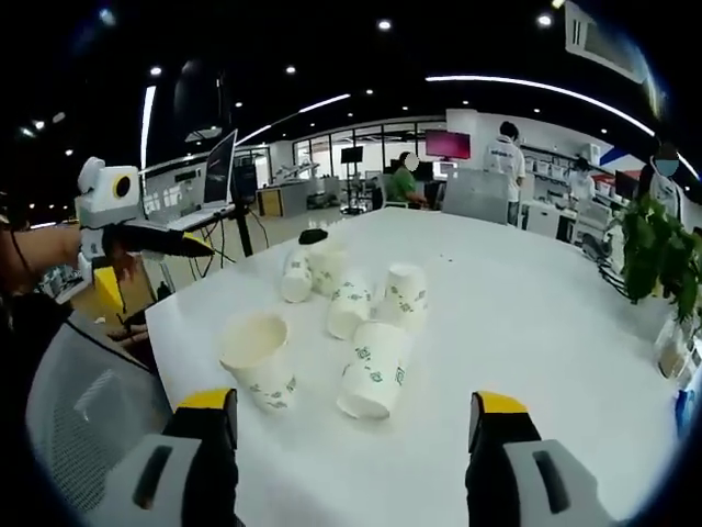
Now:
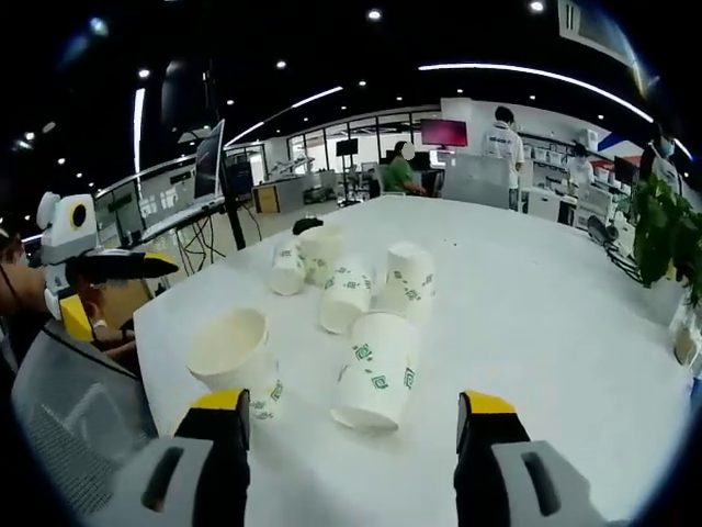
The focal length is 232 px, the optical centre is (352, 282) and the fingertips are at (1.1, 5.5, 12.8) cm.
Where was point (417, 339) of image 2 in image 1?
[410, 345]
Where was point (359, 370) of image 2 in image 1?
[359, 368]
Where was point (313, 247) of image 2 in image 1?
[320, 260]
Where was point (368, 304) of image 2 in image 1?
[368, 314]
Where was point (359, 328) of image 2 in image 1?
[360, 334]
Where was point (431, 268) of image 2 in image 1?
[424, 285]
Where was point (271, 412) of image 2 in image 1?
[285, 402]
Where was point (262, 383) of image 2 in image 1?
[279, 377]
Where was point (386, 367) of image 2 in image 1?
[382, 366]
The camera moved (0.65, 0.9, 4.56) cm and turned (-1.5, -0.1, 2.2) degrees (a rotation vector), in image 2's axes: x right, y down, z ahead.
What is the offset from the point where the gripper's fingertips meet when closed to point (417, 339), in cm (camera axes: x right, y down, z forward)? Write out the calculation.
Match in image 1: (410, 345)
Lens distortion: small
With the camera's turn undone = (410, 345) rotated by (1.5, 0.1, -2.2) degrees = (412, 336)
Parallax in x = 412 - 417 = -5 px, too small to triangulate
Depth by eye ≈ 18.7 cm
Right of the camera ≈ 5.5 cm
Down from the camera ≈ 4.9 cm
Offset = (right, down, depth) - fingertips = (5.5, 4.9, 18.7) - (1.1, 5.5, 12.8) = (4.4, -0.6, 5.9) cm
Between the fingers? no
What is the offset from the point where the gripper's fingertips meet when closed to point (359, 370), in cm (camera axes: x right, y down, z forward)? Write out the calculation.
Match in image 1: (359, 368)
Lens distortion: small
With the camera's turn undone = (359, 368) rotated by (1.5, 0.1, -2.2) degrees = (362, 361)
Parallax in y = 361 - 370 = -9 px, too small to triangulate
Depth by eye ≈ 15.4 cm
Right of the camera ≈ 0.5 cm
Down from the camera ≈ 6.2 cm
Offset = (right, down, depth) - fingertips = (0.5, 6.2, 15.4) - (1.1, 5.5, 12.8) = (-0.6, 0.7, 2.6) cm
Between the fingers? no
